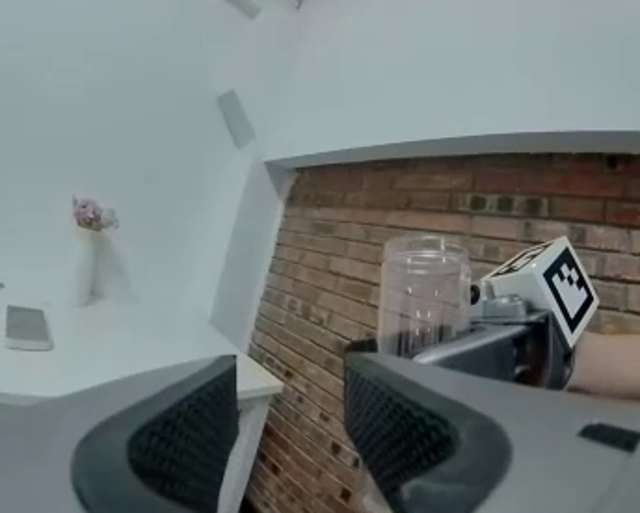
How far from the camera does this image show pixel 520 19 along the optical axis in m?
0.473

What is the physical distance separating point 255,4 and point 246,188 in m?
0.864

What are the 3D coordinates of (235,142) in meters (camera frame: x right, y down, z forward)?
(-0.342, -0.466, 1.050)

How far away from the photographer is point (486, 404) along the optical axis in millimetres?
73

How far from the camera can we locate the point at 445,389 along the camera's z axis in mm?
85

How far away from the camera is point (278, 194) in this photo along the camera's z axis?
108.9 cm

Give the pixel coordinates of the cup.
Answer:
(425,294)

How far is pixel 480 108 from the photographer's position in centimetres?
53.9

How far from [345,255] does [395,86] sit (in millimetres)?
522

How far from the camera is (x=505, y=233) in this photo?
23.33 inches

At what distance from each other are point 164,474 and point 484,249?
702 mm

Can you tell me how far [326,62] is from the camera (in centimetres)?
90.0

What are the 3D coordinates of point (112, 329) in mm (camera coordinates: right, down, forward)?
(-539, 207, 624)

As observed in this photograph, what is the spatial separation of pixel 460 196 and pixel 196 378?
0.734 meters

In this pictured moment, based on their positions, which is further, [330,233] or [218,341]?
[330,233]

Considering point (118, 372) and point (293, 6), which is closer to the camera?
point (118, 372)

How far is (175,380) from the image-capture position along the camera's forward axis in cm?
8.7

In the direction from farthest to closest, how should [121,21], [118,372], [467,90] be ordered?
[121,21], [467,90], [118,372]
